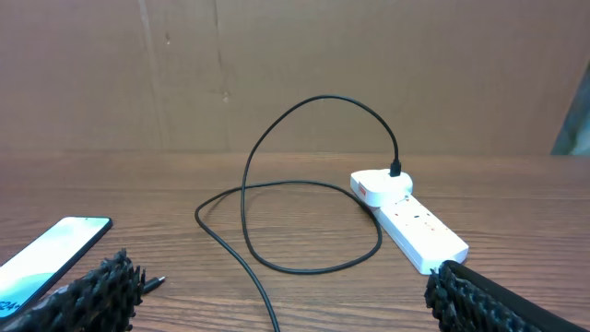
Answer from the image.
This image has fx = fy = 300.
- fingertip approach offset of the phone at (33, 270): 17.9 centimetres
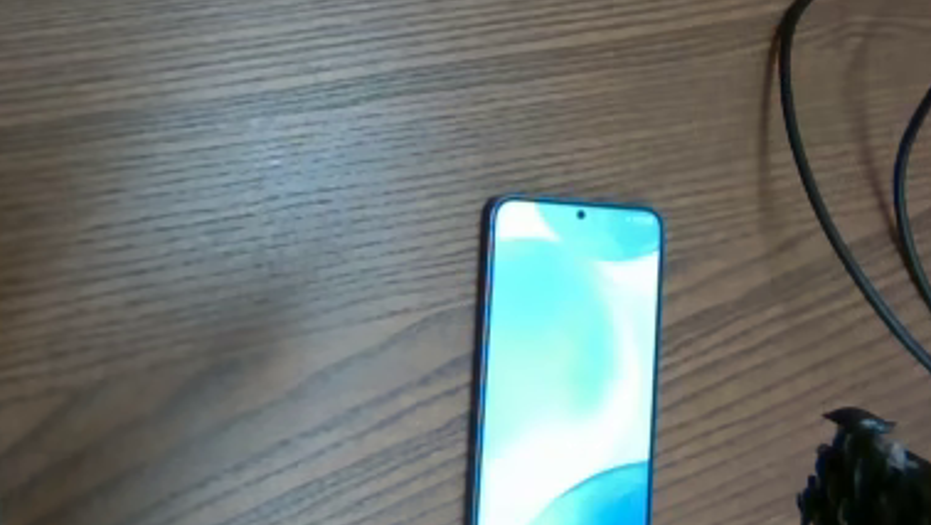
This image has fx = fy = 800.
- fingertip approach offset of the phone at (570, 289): 19.0 centimetres
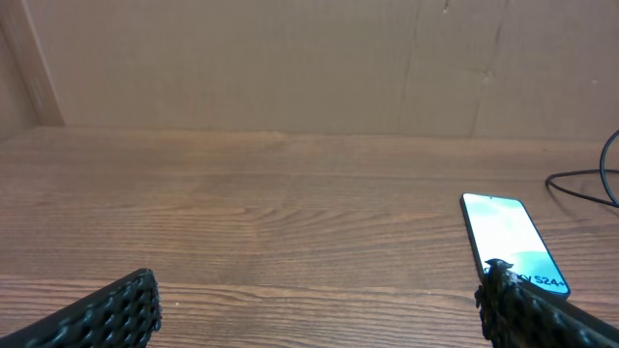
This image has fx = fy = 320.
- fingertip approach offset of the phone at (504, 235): 21.4 centimetres
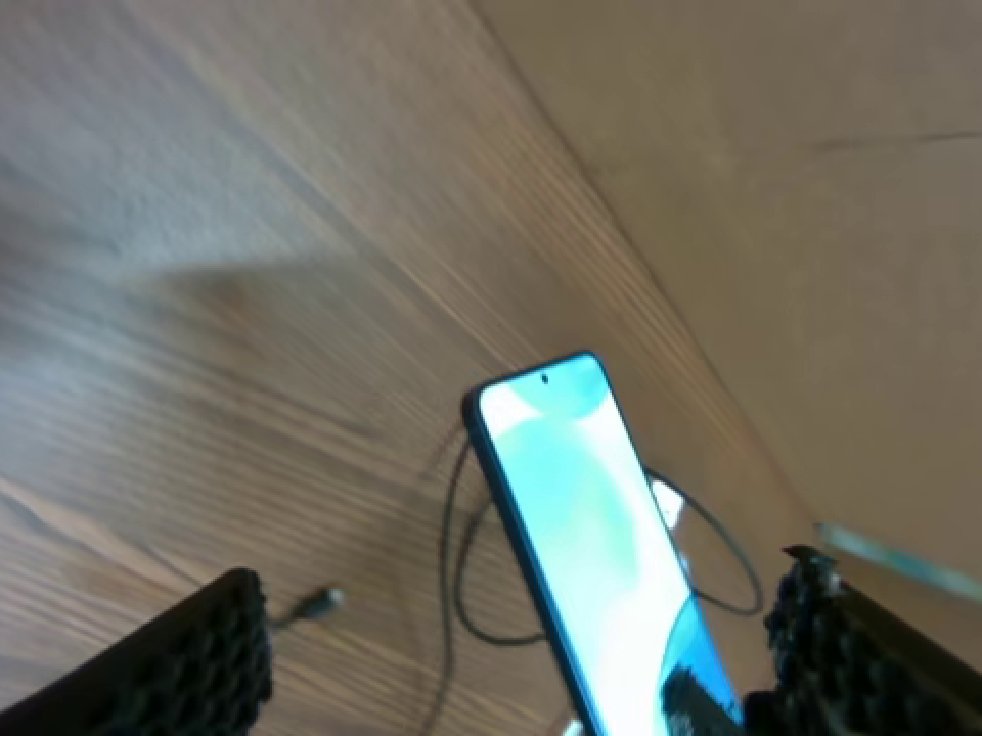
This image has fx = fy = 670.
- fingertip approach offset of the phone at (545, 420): 13.0 centimetres
